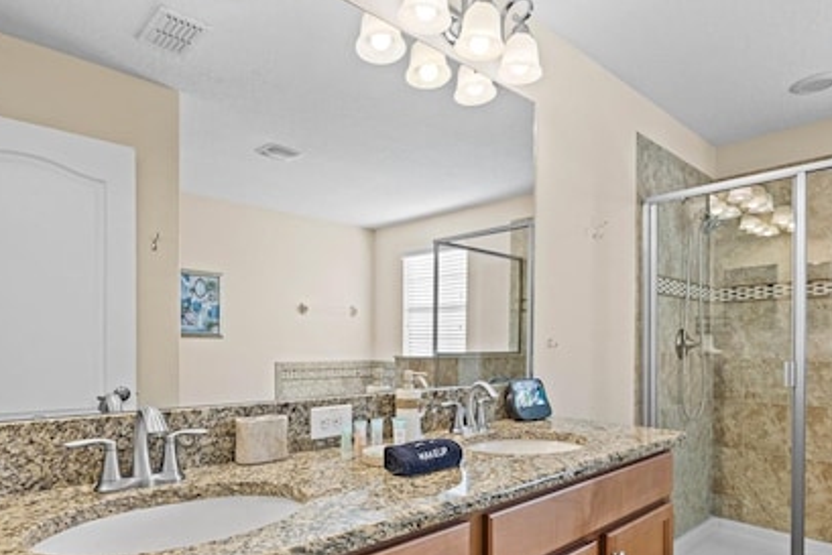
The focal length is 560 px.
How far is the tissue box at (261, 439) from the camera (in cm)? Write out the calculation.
Endpoints: (234, 438), (289, 438)
Actual size: about 12.4 cm
Size in the image = 289 - 234 = 55 px
Distance = focal length * actual size / size in the image = 560 * 12.4 / 55 = 126.3 cm
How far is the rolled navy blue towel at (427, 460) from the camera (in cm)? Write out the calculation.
Endpoints: (382, 464), (463, 451)
Actual size: about 17.3 cm
Size in the image = sqrt((463 - 382)^2 + (464 - 451)^2) = 82 px
Distance = focal length * actual size / size in the image = 560 * 17.3 / 82 = 118.1 cm
